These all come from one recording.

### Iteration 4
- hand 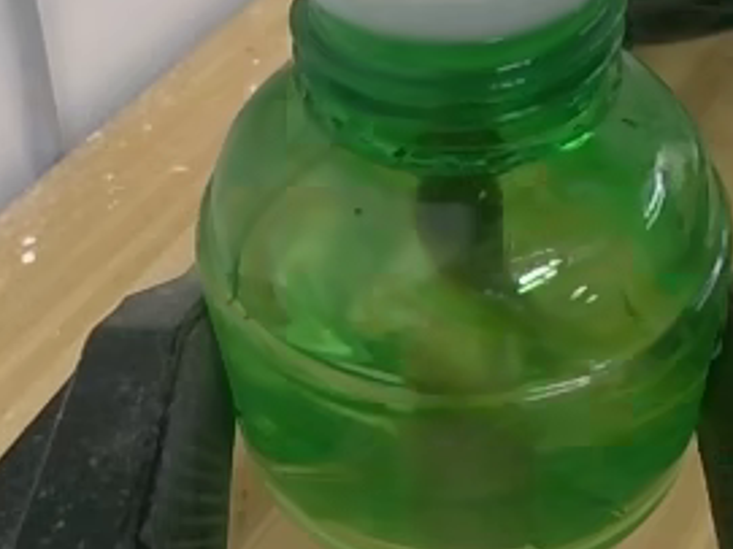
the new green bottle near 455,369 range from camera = 7.7 cm

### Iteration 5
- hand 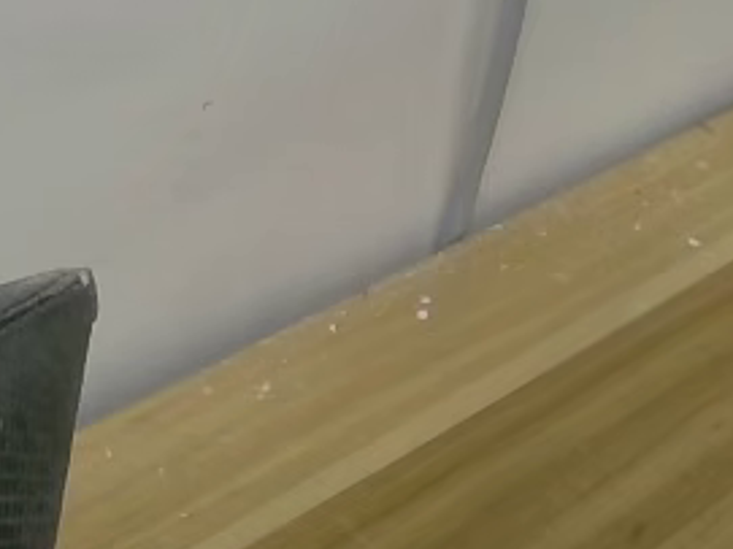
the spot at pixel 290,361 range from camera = 31.5 cm
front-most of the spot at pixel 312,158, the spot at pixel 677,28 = The spot at pixel 312,158
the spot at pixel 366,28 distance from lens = 27.5 cm
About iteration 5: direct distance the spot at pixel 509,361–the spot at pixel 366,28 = 10.7 cm
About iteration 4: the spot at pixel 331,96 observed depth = 7.7 cm
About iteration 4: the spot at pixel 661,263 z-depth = 7.9 cm
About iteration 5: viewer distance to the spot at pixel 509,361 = 31.7 cm
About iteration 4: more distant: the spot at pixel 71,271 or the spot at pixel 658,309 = The spot at pixel 71,271
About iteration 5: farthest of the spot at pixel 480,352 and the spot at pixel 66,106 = The spot at pixel 480,352
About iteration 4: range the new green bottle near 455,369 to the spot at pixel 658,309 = 1.6 cm
